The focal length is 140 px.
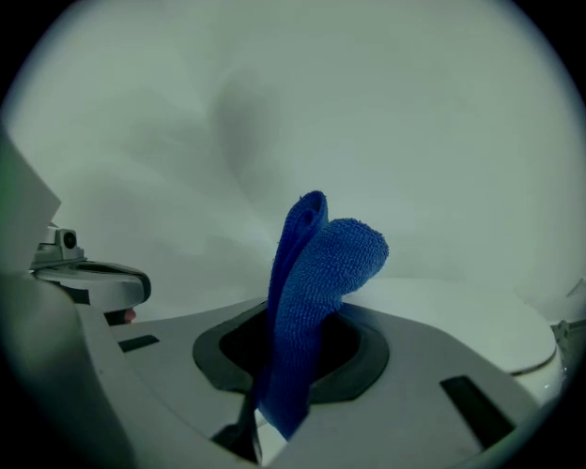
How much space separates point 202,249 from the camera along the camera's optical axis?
0.44 meters

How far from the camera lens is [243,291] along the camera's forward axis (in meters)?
0.56

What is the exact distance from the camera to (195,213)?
16.38 inches

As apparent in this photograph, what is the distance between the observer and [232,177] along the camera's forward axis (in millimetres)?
486

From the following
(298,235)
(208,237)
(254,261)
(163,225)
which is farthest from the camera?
(254,261)

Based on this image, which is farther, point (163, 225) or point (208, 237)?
point (208, 237)

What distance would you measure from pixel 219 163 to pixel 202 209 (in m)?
0.17

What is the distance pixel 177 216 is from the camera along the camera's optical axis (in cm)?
37.4

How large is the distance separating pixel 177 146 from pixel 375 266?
0.57m

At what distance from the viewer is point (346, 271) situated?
72 mm

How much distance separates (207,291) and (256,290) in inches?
8.71

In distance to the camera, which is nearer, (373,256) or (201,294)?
(373,256)

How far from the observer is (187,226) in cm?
39.7

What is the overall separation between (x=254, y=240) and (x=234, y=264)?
0.436 ft

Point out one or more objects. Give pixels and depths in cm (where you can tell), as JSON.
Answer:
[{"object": "blue cloth", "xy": [316, 296], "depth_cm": 7.3}, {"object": "white toilet lid", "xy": [464, 315]}]

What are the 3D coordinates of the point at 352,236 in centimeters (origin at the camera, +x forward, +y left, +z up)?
(7.8, -3.4, -0.1)

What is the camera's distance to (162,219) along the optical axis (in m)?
0.34

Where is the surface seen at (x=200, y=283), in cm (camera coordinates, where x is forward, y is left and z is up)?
(43.2, 32.2, -17.3)
